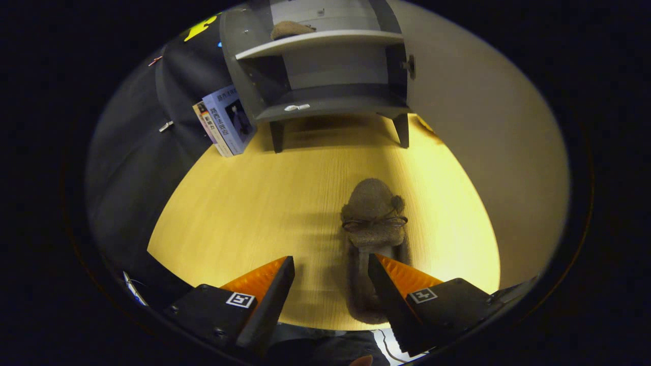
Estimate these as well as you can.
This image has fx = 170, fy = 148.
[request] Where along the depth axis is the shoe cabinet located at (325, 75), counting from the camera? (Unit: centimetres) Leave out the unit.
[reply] 42.1
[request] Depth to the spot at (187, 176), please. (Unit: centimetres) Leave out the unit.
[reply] 44.7
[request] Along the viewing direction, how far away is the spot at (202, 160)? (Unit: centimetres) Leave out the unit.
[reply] 49.4
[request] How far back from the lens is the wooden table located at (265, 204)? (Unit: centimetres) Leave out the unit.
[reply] 30.4
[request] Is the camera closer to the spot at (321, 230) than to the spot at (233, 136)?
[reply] Yes
